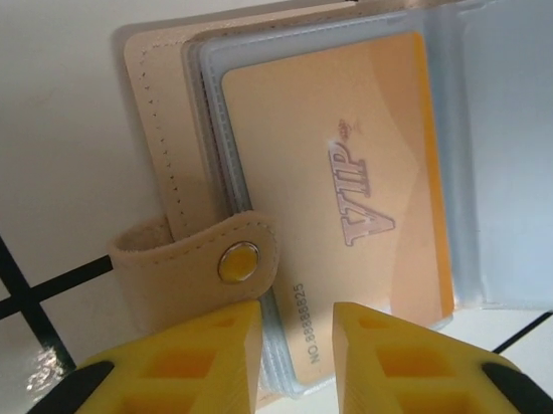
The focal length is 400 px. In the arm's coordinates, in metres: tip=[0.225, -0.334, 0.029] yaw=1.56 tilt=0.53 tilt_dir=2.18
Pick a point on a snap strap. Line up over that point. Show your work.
Snap strap: at (198, 267)
Going straight down, the gripper lands at: (278, 299)
Gap right in the image ≈ -0.023 m
Gap up in the image ≈ 0.017 m
Image right, in the arm's axes = (cos(yaw), sin(yaw)) = (cos(1.56), sin(1.56)) = (0.011, 1.000)
Image up, in the arm's axes = (-sin(yaw), cos(yaw)) = (-1.000, 0.011)
Move = gap right × image right + gap up × image up = -0.023 × (0.011, 1.000) + 0.017 × (-1.000, 0.011) = (-0.017, -0.023) m
Target = tip + move = (0.225, -0.334) + (-0.017, -0.023) = (0.208, -0.357) m
Distance to move = √((-0.017)² + (-0.023)²) = 0.029 m
Already lined up (within 0.02 m)? 0.029 ≥ 0.02, so no
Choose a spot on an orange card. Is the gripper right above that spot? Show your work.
Orange card: at (324, 203)
Going straight down, the gripper lands at: (278, 299)
Gap right in the image ≈ 0.013 m
Gap up in the image ≈ 0.024 m
Image right, in the arm's axes = (cos(yaw), sin(yaw)) = (cos(1.56), sin(1.56)) = (0.011, 1.000)
Image up, in the arm's axes = (-sin(yaw), cos(yaw)) = (-1.000, 0.011)
Move = gap right × image right + gap up × image up = 0.013 × (0.011, 1.000) + 0.024 × (-1.000, 0.011) = (-0.024, 0.013) m
Target = tip + move = (0.225, -0.334) + (-0.024, 0.013) = (0.201, -0.321) m
Distance to move = √((-0.024)² + 0.013²) = 0.027 m
Lined up (within 0.02 m)? 0.027 ≥ 0.02, so no
